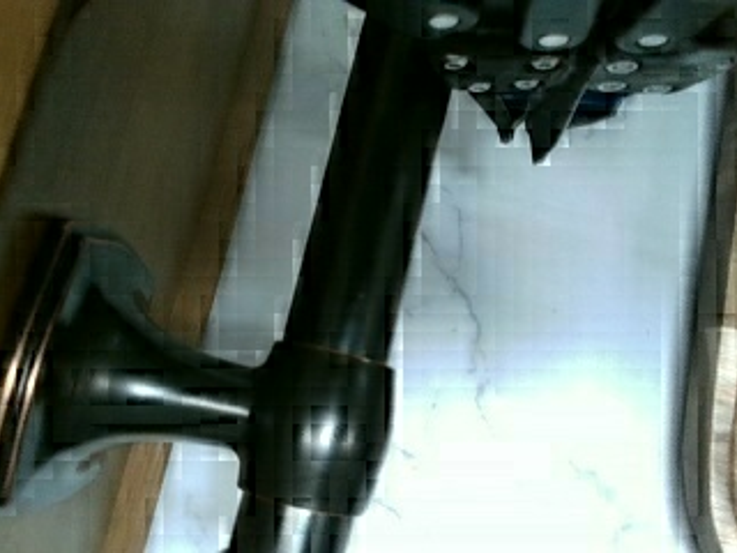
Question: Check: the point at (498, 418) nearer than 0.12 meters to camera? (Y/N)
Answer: N

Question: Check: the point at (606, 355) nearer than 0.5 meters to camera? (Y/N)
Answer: Y

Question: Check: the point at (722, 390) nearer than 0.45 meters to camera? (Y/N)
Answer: Y

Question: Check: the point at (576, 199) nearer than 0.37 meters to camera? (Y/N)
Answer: Y

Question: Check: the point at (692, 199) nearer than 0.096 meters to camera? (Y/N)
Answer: N

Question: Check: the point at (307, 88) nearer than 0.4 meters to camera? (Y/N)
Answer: Y

